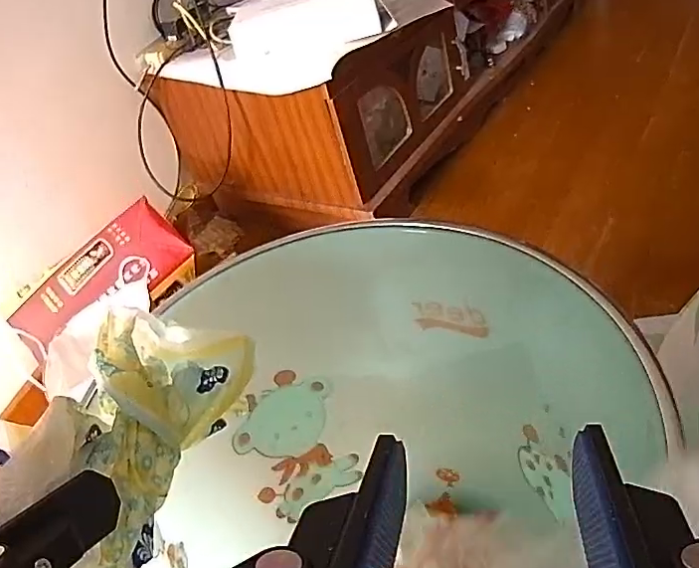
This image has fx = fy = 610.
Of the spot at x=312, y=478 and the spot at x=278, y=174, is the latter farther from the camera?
yes
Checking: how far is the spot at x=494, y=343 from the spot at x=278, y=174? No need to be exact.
About 978 mm.
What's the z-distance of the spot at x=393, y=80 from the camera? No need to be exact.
1110 mm from the camera.
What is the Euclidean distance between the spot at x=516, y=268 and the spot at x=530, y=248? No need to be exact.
~11 mm
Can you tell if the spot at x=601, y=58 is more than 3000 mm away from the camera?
no
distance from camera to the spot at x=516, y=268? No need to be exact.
Looks like 235 mm.
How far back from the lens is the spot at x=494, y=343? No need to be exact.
About 275 mm from the camera.
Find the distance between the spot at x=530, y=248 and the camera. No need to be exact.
Looks like 227 mm.
